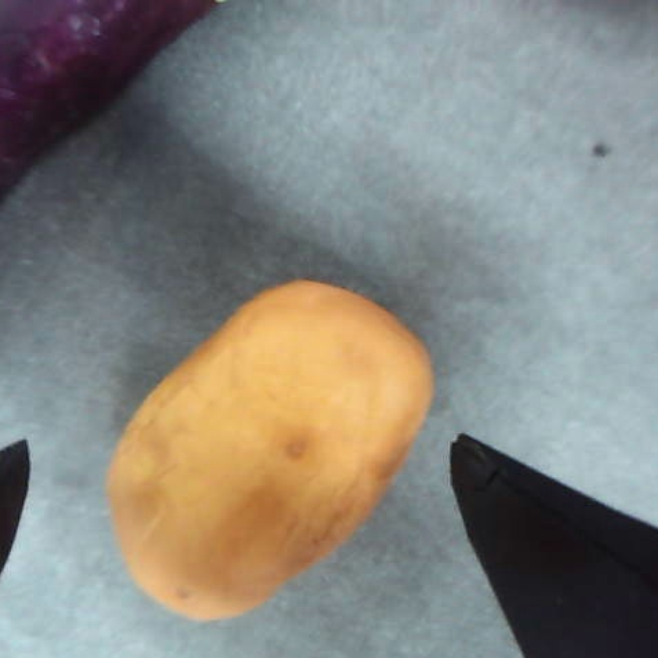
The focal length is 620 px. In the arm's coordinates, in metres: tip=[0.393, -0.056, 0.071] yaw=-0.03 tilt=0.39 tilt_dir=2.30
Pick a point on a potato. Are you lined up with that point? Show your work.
Potato: at (273, 444)
Spot straight below the gripper: (241, 458)
Error right in the image ≈ 0.007 m
Error up in the image ≈ 0.003 m
Image right, in the arm's axes = (cos(yaw), sin(yaw)) = (cos(-0.03), sin(-0.03)) = (1.000, -0.030)
Image up, in the arm's axes = (-sin(yaw), cos(yaw)) = (0.030, 1.000)
Move = error right × image right + error up × image up = 0.007 × (1.000, -0.030) + 0.003 × (0.030, 1.000) = (0.007, 0.003) m
New position = tip + move = (0.393, -0.056) + (0.007, 0.003) = (0.400, -0.053) m
Length of the move = √(0.007² + 0.003²) = 0.008 m
Lined up (within 0.02 m)? 0.008 < 0.02, so yes
